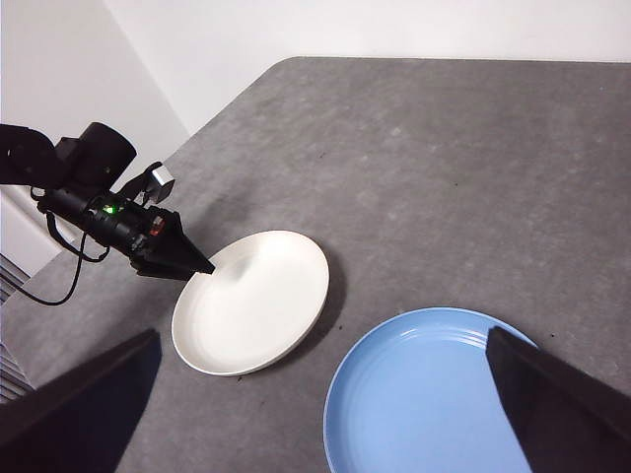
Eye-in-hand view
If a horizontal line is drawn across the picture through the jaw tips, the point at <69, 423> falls below it.
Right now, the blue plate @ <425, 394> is 31.1 cm from the gripper tips.
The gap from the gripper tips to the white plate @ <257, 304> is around 42.4 cm.
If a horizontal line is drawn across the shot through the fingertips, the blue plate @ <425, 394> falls below it.
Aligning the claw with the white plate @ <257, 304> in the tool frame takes 7.9 cm to the left and 20.1 cm down.
